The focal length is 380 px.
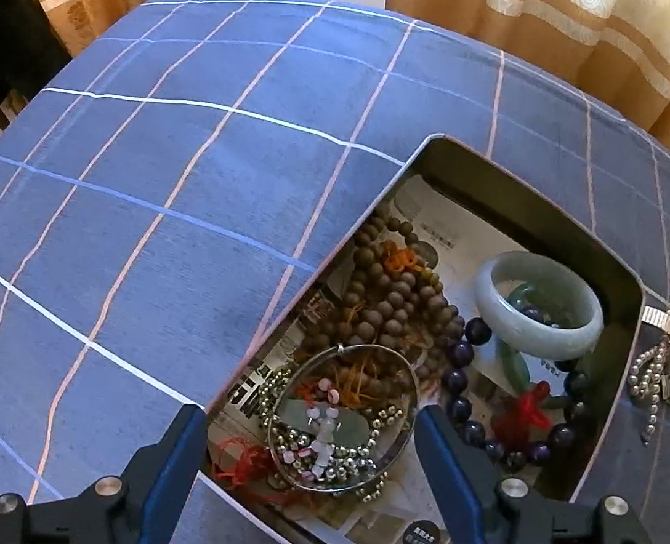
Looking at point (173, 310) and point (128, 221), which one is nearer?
point (173, 310)

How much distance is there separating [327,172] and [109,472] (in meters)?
0.214

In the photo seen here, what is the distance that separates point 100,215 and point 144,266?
5.9 centimetres

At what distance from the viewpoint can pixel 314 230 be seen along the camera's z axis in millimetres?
212

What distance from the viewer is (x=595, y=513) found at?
0.194ft

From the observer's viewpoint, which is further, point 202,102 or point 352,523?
point 202,102

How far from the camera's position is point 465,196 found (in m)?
0.218

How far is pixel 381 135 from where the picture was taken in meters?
0.246

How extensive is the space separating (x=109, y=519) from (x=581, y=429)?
0.636 ft

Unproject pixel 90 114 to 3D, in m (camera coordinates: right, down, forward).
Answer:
(-0.209, -0.145, 0.261)

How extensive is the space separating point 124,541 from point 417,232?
0.656 ft

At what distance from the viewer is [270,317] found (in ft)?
0.623

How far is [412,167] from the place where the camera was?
0.196 meters

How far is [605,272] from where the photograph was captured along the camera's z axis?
0.576 feet

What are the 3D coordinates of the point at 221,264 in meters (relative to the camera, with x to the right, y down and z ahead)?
(-0.062, -0.004, 0.201)

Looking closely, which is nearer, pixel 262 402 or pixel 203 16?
pixel 262 402

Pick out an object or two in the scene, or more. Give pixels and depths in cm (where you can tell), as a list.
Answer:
- pale jade bangle [540, 307]
- thin silver bangle [343, 418]
- open box [614, 270]: 16.9 cm
- blue checked tablecloth [158, 184]: 22.5 cm

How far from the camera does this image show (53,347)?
0.176 m
